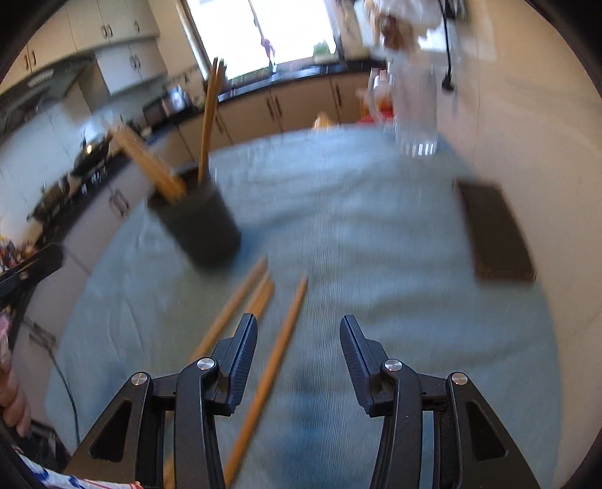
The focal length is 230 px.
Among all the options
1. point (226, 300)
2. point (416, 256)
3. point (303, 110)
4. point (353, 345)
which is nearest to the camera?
point (353, 345)

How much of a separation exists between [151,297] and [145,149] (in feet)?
0.606

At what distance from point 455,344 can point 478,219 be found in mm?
149

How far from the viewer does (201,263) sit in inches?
9.83

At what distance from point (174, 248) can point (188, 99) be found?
71.35 inches

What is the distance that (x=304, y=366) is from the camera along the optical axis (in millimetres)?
164

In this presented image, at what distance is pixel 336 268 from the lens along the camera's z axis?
21.7 cm

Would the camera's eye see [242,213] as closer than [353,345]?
No

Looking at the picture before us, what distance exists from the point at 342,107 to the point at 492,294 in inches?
53.47

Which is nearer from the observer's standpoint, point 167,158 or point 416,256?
point 416,256

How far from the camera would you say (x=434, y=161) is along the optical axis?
11.70 inches

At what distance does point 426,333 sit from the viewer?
0.155 meters

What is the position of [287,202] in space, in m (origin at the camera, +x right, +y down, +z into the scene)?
(-0.013, -0.077, 0.303)

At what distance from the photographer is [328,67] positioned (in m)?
1.125

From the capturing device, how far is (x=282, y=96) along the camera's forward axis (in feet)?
3.700

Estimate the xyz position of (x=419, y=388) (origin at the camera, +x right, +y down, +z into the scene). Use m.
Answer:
(0.041, 0.043, 0.061)

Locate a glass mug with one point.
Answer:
(414, 109)

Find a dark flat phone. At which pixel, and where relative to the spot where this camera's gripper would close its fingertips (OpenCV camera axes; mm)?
(493, 233), offset (209, -65, 50)

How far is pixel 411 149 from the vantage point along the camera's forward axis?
1.081ft
